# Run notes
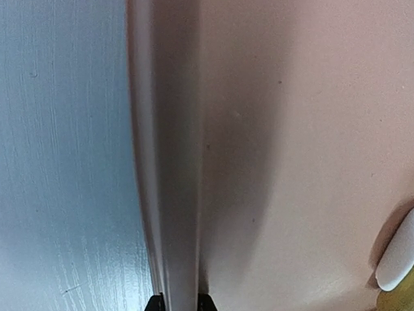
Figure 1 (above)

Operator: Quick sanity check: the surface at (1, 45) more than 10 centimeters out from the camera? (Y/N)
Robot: N
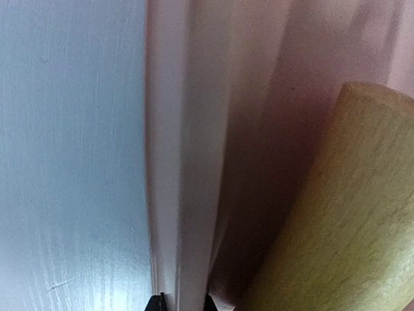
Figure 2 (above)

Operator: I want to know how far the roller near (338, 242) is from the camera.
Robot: 5.1 centimeters
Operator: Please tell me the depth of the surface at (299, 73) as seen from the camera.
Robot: 7.0 centimeters
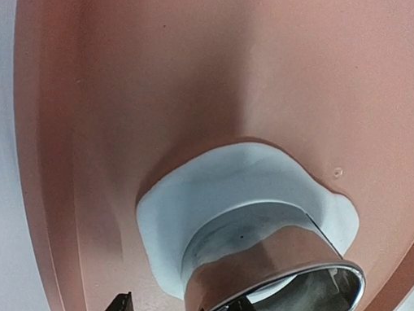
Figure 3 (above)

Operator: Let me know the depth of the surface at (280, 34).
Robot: 8.3 centimeters
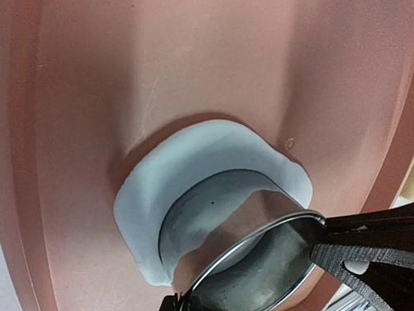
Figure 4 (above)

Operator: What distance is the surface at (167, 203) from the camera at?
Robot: 10.1 centimeters
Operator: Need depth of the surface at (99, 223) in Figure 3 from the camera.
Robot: 10.0 centimeters
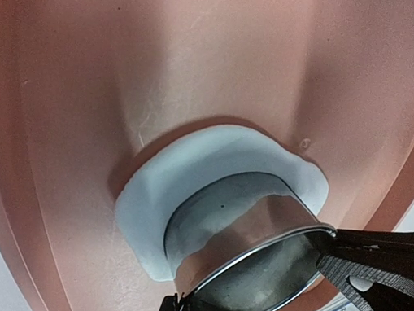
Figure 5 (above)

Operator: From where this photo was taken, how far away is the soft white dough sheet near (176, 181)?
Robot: 9.3 centimeters
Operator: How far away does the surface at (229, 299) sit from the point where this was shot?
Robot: 11.8 centimeters
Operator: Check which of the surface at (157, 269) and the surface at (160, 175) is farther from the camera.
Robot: the surface at (157, 269)
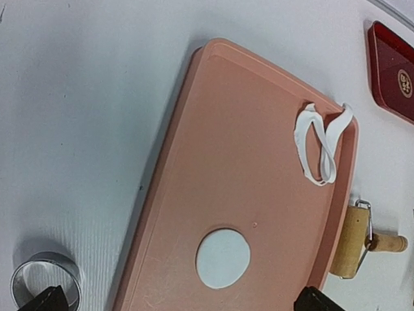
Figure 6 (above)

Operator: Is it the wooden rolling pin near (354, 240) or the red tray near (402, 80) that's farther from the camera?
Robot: the red tray
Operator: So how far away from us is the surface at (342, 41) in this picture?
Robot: 38.2 centimeters
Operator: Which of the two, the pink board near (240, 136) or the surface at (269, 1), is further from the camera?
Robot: the surface at (269, 1)
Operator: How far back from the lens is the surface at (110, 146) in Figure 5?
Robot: 7.9 centimeters
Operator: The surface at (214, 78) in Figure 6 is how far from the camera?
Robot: 28.6 centimeters
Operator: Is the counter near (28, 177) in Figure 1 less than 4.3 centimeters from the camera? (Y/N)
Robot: N
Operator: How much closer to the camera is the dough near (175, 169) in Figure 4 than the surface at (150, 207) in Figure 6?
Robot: 15.3 centimeters
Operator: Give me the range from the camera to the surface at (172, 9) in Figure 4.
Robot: 7.5 centimeters
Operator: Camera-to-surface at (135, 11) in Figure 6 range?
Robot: 27.9 centimeters
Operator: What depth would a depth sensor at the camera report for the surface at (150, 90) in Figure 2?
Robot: 7.0 centimeters
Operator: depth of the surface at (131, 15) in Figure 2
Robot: 6.4 centimeters
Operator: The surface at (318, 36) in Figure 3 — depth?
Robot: 8.5 centimeters
